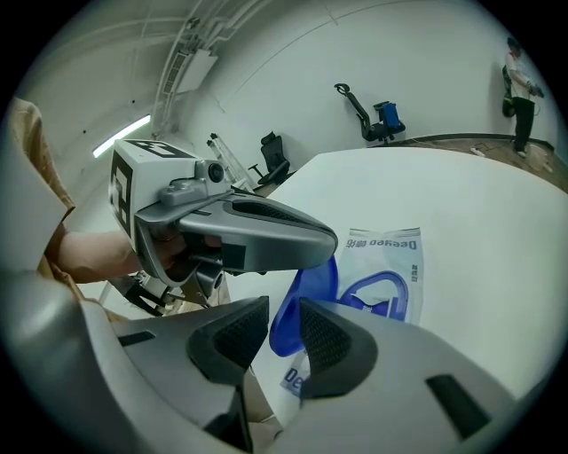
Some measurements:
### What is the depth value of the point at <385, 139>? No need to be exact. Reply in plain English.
The depth is 5 feet.

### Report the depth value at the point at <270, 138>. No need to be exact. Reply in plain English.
I'd estimate 7 feet.

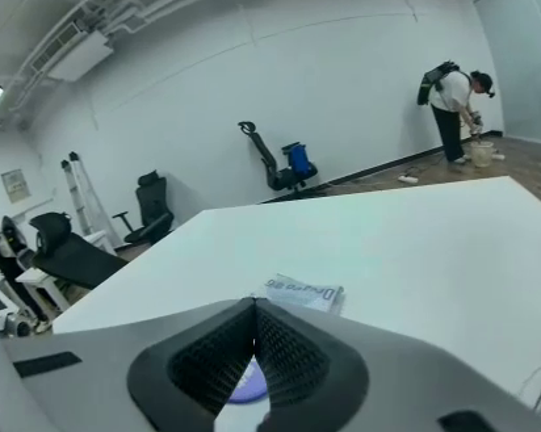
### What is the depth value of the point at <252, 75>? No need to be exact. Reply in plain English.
The depth is 7 feet.

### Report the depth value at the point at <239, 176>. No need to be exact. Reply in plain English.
I'd estimate 8 feet.

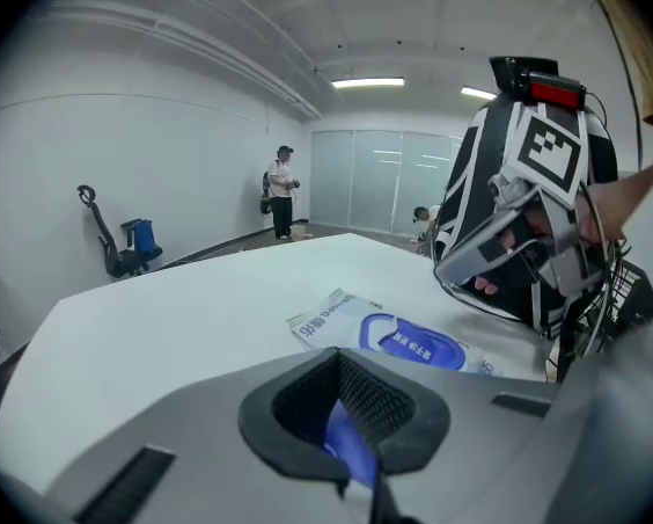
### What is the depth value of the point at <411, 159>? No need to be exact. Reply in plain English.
The depth is 11 feet.

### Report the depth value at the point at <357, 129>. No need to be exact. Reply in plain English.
I'd estimate 11 feet.

